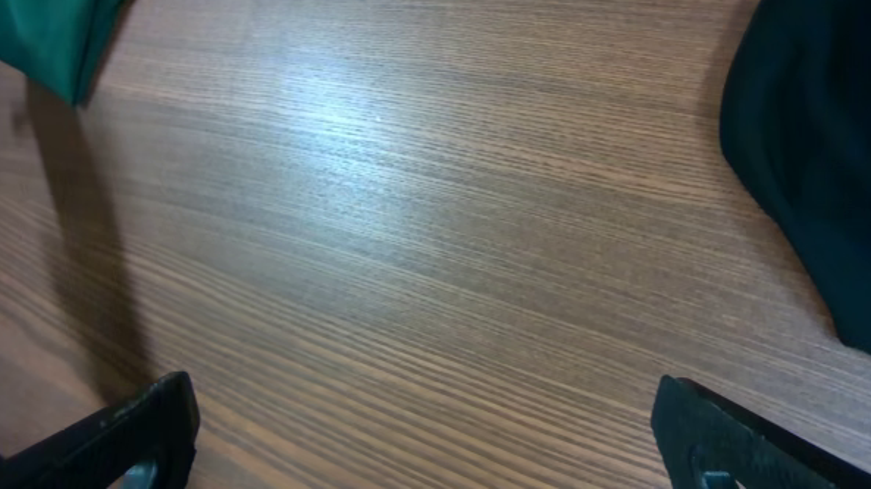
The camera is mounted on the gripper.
I can touch the garment at (817, 87) with my fingertips by moving 18 cm to the right, 4 cm up and 16 cm forward.
